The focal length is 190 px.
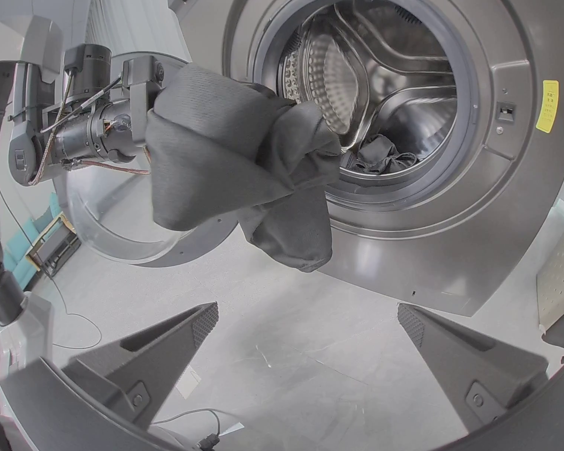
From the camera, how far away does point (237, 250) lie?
76.2cm

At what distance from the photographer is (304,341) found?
0.43 metres

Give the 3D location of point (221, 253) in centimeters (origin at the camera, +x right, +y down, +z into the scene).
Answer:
(-24.5, 11.3, 77.8)

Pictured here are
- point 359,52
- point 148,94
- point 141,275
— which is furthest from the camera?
point 141,275

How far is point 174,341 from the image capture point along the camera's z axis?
0.232ft

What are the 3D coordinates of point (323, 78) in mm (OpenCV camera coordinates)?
(108, -416, 446)

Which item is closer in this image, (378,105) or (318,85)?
(378,105)

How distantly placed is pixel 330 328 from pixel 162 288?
64.3 cm

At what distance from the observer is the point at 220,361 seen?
1.415 feet

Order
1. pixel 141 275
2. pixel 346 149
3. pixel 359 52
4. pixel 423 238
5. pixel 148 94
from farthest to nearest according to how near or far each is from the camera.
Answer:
pixel 141 275, pixel 346 149, pixel 359 52, pixel 423 238, pixel 148 94

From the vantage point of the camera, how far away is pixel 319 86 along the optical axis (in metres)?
0.47

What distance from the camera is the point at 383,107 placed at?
383 millimetres

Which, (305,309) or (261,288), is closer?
(305,309)

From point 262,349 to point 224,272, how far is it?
32.5cm

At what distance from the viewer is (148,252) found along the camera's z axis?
34.6 centimetres

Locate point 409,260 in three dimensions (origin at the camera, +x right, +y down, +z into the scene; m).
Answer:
(0.234, 0.070, 0.313)

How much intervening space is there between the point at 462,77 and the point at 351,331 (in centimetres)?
50.7

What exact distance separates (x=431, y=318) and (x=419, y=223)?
0.25 metres

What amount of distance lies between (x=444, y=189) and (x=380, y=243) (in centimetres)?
15.8

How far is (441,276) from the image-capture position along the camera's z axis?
0.29 metres

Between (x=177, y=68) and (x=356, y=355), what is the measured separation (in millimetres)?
651

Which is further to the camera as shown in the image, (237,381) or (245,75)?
(237,381)

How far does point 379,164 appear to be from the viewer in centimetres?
33.2
